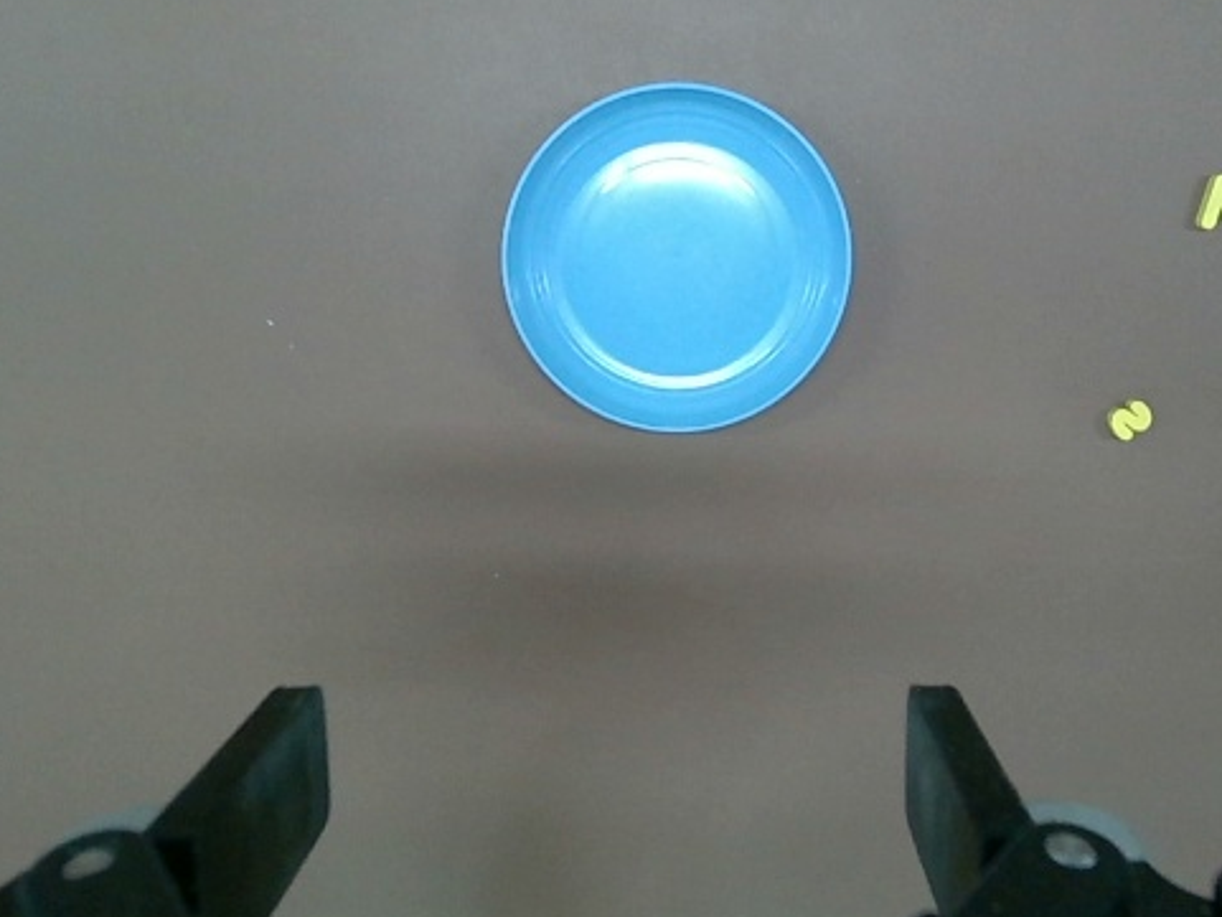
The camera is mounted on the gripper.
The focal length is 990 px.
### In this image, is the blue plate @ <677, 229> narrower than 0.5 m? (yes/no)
yes

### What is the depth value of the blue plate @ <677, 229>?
0.572 m

